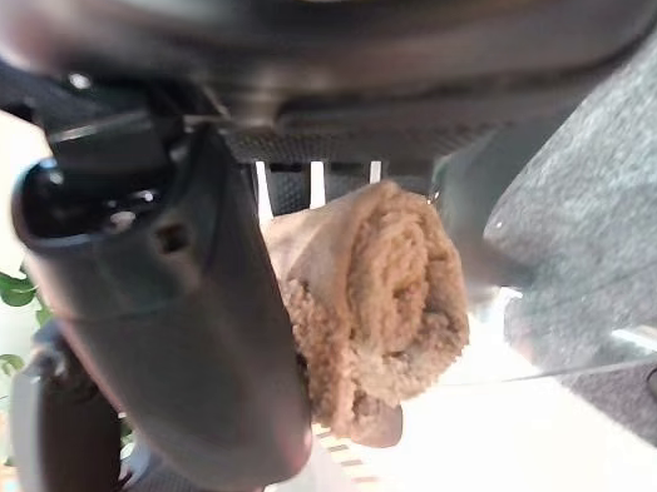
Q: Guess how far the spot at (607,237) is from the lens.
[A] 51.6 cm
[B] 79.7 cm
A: A
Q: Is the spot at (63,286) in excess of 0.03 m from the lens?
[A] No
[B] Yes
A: B
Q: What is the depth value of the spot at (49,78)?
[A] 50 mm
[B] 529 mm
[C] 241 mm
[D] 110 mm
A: A
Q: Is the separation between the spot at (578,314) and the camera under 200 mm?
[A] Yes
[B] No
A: B
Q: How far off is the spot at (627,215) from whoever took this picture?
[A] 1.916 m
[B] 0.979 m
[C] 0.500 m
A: C
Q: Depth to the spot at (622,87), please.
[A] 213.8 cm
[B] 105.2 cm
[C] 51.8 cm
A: C
